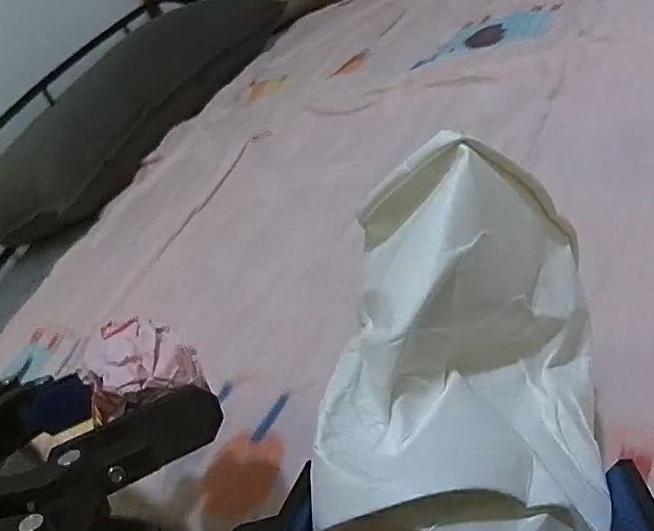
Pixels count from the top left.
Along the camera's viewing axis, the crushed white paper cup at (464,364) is eleven centimetres out.
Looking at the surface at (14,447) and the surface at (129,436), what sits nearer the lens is the surface at (129,436).
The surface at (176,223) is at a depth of fifty-four centimetres.
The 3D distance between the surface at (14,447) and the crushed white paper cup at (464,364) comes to seventeen centimetres.
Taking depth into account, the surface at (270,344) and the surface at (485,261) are twenty-one centimetres apart.
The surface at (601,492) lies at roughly nine centimetres from the camera.
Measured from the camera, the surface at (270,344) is thirty-one centimetres away.
